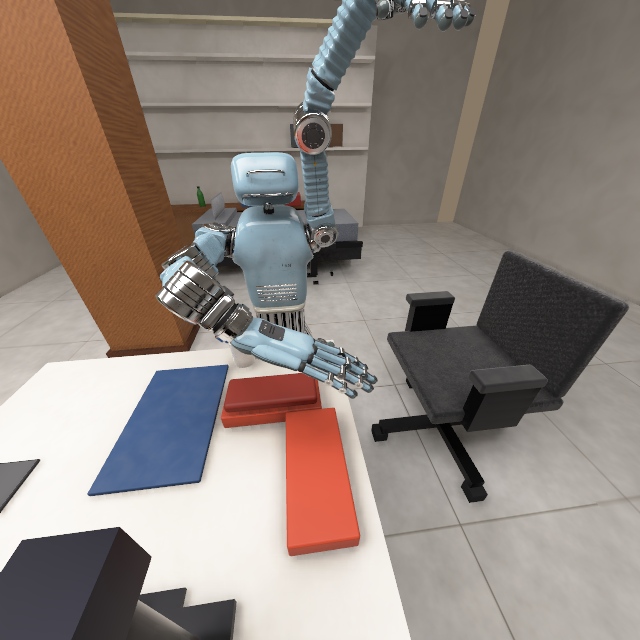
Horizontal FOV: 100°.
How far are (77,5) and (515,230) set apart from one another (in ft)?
16.127

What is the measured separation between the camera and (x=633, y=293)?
2.654 metres

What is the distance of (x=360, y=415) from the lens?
5.231ft

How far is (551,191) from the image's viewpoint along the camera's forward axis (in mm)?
3399

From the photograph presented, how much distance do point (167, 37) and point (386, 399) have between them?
453.3cm

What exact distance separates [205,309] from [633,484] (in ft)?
6.681

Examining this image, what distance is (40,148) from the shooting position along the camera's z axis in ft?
4.410

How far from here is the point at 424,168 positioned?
4.867 metres

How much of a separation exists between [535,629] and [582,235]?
3784 mm

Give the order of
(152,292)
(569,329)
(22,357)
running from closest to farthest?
(569,329) → (152,292) → (22,357)

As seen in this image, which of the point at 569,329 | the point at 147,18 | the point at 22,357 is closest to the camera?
the point at 569,329

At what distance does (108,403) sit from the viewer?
2.515 feet

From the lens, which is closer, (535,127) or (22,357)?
(22,357)

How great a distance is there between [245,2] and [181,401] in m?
5.271

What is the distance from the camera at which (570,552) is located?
105.2 centimetres

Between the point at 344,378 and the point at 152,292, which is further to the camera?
the point at 152,292

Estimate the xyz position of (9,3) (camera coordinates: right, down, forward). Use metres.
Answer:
(-1.273, -1.297, 1.084)

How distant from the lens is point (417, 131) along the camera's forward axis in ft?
14.888

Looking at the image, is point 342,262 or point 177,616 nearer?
point 177,616

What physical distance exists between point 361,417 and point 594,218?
356.0 cm

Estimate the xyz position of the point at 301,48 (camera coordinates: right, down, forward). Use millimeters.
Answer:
(-224, -3293, 3207)

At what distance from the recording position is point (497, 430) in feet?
4.925

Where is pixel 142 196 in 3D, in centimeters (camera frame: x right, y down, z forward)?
(-110.9, -77.1, 165.2)
